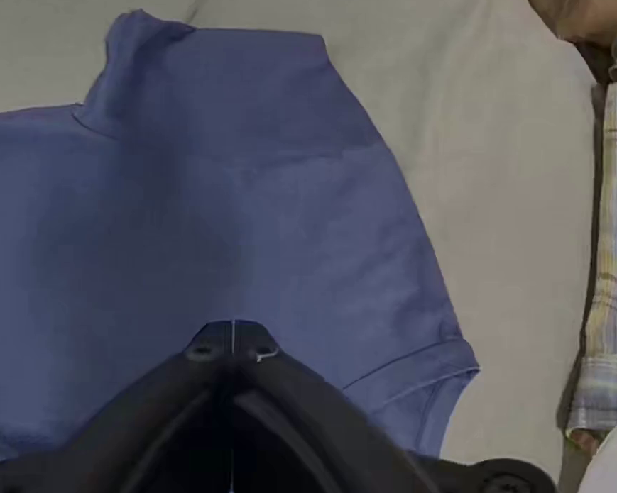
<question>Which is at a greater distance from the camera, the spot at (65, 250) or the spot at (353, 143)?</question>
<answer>spot at (353, 143)</answer>
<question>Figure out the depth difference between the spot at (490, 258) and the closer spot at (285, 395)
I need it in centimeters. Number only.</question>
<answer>16.8</answer>
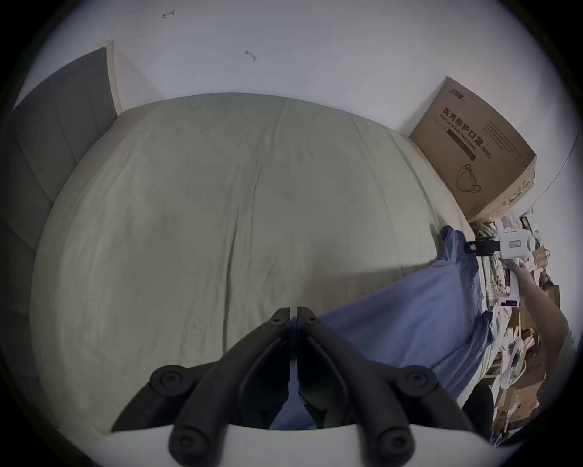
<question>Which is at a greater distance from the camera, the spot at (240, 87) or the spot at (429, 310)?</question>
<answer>spot at (240, 87)</answer>
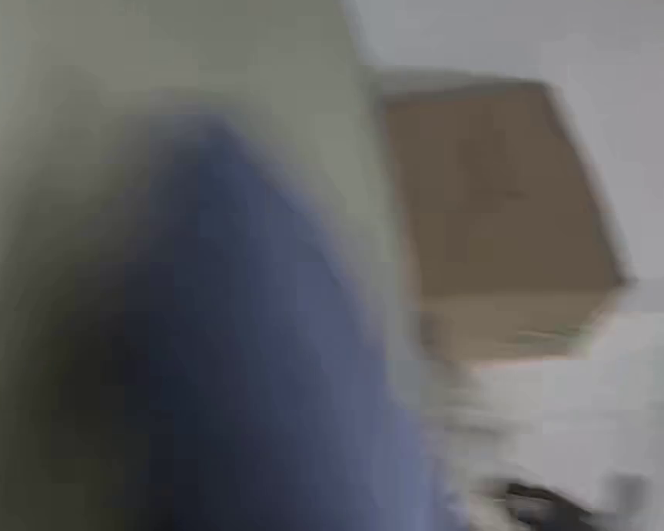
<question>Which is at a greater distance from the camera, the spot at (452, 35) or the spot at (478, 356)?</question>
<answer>spot at (478, 356)</answer>
